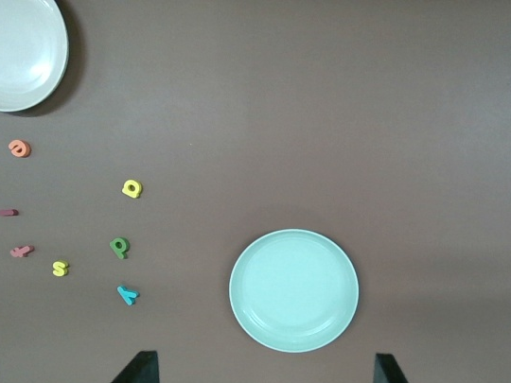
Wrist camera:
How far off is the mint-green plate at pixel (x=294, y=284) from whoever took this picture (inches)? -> 22.9 inches.
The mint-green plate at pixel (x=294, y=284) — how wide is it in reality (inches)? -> 7.8 inches.
